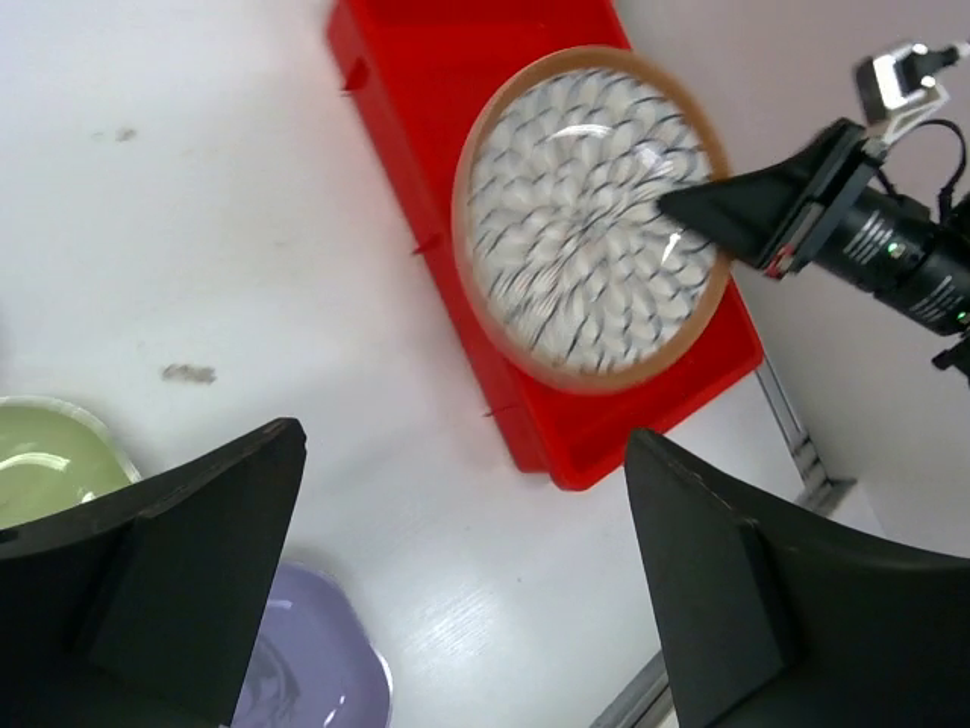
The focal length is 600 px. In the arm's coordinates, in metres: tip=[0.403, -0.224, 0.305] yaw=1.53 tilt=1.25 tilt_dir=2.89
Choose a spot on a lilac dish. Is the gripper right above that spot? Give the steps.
Lilac dish: at (319, 674)
Spot straight below the gripper: (249, 507)
Error right in the picture: about 0.055 m
Error up in the picture: about -0.103 m
Picture right, in the arm's axes = (cos(yaw), sin(yaw)) = (cos(1.53), sin(1.53)) = (0.041, 0.999)
Picture up, in the arm's axes = (-sin(yaw), cos(yaw)) = (-0.999, 0.041)
Move = error right * picture right + error up * picture up = 0.055 * (0.041, 0.999) + (-0.103) * (-0.999, 0.041) = (0.105, 0.051) m
Target = tip + move = (0.403, -0.224) + (0.105, 0.051) = (0.508, -0.173) m
Length of the move = sqrt(0.105^2 + 0.051^2) = 0.117 m
Lined up (within 0.02 m)? 0.117 >= 0.02, so no
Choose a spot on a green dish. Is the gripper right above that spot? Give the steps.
Green dish: at (62, 461)
Spot straight below the gripper: (249, 507)
Error right in the picture: about -0.105 m
Error up in the picture: about 0.021 m
Picture right, in the arm's axes = (cos(yaw), sin(yaw)) = (cos(1.53), sin(1.53)) = (0.041, 0.999)
Picture up, in the arm's axes = (-sin(yaw), cos(yaw)) = (-0.999, 0.041)
Move = error right * picture right + error up * picture up = -0.105 * (0.041, 0.999) + 0.021 * (-0.999, 0.041) = (-0.025, -0.104) m
Target = tip + move = (0.403, -0.224) + (-0.025, -0.104) = (0.378, -0.328) m
Length of the move = sqrt((-0.025)^2 + (-0.104)^2) = 0.107 m
Lined up (within 0.02 m)? 0.107 >= 0.02, so no
